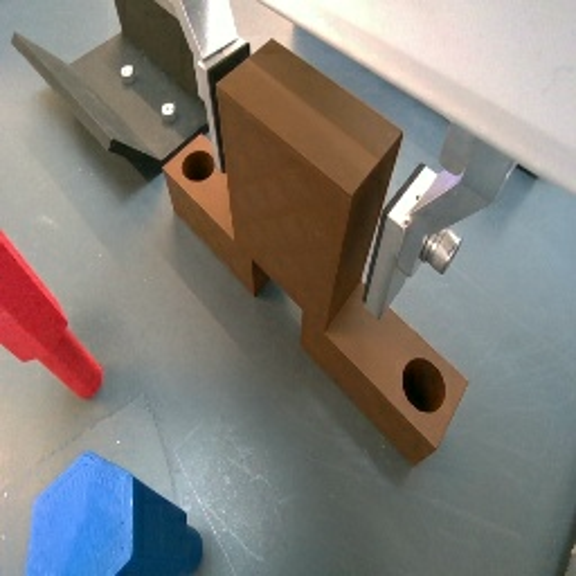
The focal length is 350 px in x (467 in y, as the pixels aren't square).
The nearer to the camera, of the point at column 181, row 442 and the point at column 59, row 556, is the point at column 59, row 556.
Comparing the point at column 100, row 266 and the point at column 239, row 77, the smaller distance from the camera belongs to the point at column 239, row 77.
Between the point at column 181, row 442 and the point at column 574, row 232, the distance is 26.4 centimeters.
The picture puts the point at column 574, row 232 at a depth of 23.0 centimeters.
